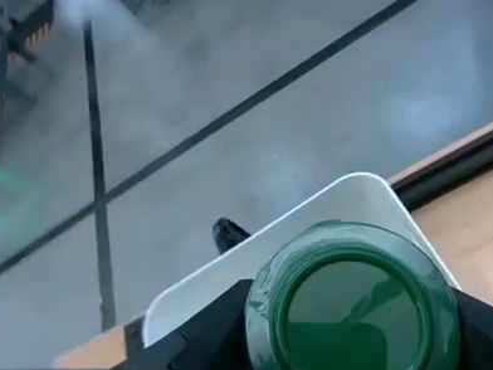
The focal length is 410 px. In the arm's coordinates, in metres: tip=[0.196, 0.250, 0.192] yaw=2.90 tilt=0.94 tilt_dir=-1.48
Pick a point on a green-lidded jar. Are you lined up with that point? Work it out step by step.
Green-lidded jar: at (352, 330)
Spot straight below the gripper: (331, 301)
Error right in the image ≈ 0.011 m
Error up in the image ≈ -0.015 m
Image right, in the arm's axes = (cos(yaw), sin(yaw)) = (cos(2.90), sin(2.90)) = (-0.971, 0.239)
Image up, in the arm's axes = (-sin(yaw), cos(yaw)) = (-0.239, -0.971)
Move = error right × image right + error up × image up = 0.011 × (-0.971, 0.239) + (-0.015) × (-0.239, -0.971) = (-0.007, 0.017) m
Goal = tip + move = (0.196, 0.250) + (-0.007, 0.017) = (0.189, 0.267) m
Distance to move = √((-0.007)² + 0.017²) = 0.018 m
Lined up (within 0.02 m)? 0.018 < 0.02, so yes
